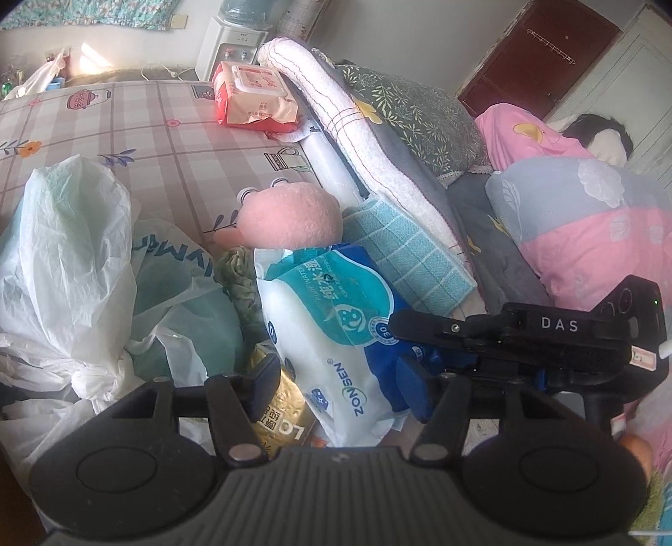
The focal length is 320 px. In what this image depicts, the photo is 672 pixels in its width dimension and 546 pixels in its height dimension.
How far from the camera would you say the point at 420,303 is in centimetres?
29.9

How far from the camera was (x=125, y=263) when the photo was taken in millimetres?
135

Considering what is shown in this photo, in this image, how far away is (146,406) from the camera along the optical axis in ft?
0.24

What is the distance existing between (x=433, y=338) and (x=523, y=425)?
0.11 meters

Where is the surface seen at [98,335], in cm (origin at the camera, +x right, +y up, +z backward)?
(-10.7, -2.6, -11.1)

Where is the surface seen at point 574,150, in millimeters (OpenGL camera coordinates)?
(579, 307, -567)

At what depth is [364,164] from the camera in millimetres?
387

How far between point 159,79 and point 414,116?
1507 mm

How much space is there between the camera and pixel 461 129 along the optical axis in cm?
63.3

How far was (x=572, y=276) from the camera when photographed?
408mm

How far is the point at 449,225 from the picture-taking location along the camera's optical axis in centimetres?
34.8

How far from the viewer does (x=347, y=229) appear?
1.091 ft

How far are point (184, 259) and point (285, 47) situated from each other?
0.50 metres

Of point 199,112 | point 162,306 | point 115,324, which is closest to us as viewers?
point 115,324

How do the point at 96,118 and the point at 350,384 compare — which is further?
the point at 96,118

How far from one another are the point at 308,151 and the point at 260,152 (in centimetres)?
7.6

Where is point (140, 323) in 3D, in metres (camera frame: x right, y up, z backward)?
(-0.096, -0.024, -0.133)

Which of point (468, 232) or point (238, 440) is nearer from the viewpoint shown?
point (238, 440)

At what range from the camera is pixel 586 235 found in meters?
0.38

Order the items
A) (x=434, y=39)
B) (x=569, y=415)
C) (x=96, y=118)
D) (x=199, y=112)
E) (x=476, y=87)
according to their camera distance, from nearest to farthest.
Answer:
(x=569, y=415) < (x=96, y=118) < (x=199, y=112) < (x=434, y=39) < (x=476, y=87)

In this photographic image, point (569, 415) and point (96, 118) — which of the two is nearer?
point (569, 415)

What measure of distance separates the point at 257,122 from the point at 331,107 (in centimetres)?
10.7

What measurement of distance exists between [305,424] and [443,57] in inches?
107.28
